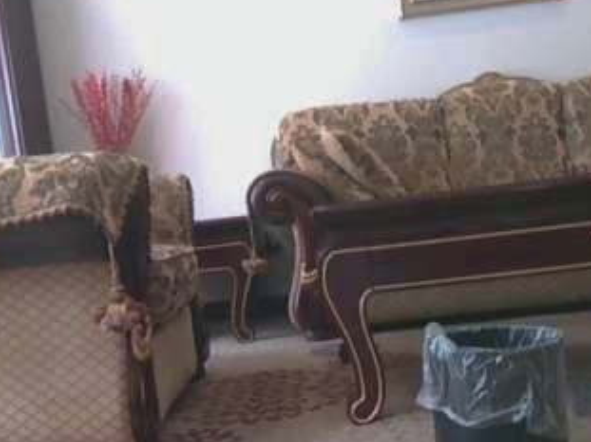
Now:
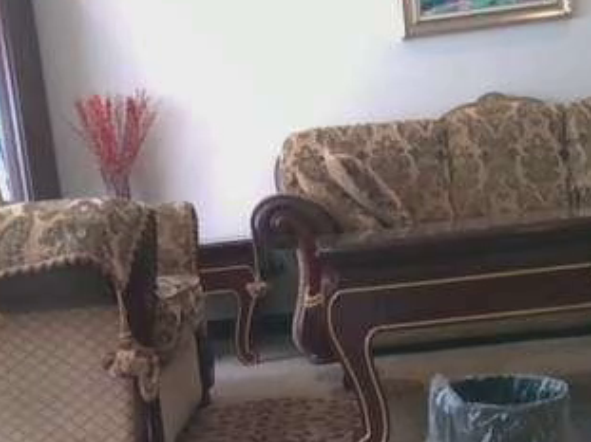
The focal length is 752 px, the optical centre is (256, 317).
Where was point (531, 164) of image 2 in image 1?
[528, 142]
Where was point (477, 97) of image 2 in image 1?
[475, 77]
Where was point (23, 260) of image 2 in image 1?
[14, 212]
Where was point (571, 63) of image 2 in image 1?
[568, 43]
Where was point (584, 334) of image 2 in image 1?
[581, 310]
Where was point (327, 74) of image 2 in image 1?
[324, 55]
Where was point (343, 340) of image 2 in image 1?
[337, 302]
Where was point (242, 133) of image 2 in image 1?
[238, 114]
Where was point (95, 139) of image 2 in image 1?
[91, 119]
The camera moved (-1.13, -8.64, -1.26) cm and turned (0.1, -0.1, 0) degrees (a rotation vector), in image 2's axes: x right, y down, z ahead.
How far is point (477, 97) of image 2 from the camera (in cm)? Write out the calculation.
In image 1: (475, 77)
Lens distortion: small
Without the rotation = (475, 77) rotated by (-0.1, 0.1, 0) degrees = (476, 78)
Shift in y = 78 - 97 = -19 px
Pixels from centre = 78 - 317 = -239 px
Depth = (focal length * move down - pixels from centre * move ahead) / shift = (752 * (-8.64) - (-239) * (-1.26)) / (-19) = (-6497.28 - 301.14) / (-19) = -6798.42 / (-19) = 357.8 cm
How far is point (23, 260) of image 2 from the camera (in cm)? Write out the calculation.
In image 1: (14, 212)
Lens distortion: small
Without the rotation = (14, 212) rotated by (-0.1, 0.1, 0) degrees = (16, 213)
Shift in y = 213 - 260 = -47 px
Pixels from centre = 213 - 317 = -104 px
Depth = (focal length * move down - pixels from centre * move ahead) / shift = (752 * (-8.64) - (-104) * (-1.26)) / (-47) = (-6497.28 - 131.04) / (-47) = -6628.32 / (-47) = 141.0 cm
